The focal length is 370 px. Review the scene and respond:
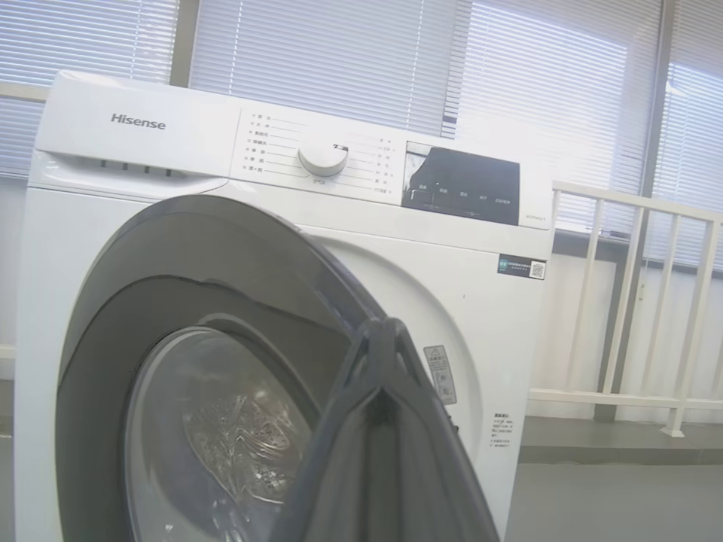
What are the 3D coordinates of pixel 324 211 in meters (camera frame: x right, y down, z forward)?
(-0.040, -0.064, 0.412)

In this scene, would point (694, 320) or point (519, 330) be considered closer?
point (519, 330)

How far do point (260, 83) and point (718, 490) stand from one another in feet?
6.227

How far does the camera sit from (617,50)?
1.151 m

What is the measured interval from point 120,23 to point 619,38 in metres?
1.543

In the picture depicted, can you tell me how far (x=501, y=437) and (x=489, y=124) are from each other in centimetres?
101.1

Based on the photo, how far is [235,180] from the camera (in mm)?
402

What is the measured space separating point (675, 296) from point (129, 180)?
5.208 feet

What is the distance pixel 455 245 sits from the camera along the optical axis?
428 millimetres

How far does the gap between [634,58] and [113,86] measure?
1.502m

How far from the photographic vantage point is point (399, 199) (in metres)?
0.422

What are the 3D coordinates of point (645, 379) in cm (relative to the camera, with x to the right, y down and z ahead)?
(101.9, 39.3, 126.1)

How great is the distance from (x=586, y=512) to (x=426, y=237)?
103.6cm

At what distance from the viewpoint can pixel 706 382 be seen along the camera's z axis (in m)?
1.284

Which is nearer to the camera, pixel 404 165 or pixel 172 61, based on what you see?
pixel 404 165

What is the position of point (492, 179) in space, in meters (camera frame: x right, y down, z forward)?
(0.158, -0.110, 0.437)

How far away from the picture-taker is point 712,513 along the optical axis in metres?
0.964

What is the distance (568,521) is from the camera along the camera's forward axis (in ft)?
3.061

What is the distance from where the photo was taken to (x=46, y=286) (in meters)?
0.385

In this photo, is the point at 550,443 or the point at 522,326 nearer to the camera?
the point at 522,326

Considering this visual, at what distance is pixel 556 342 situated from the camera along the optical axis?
1.286 meters
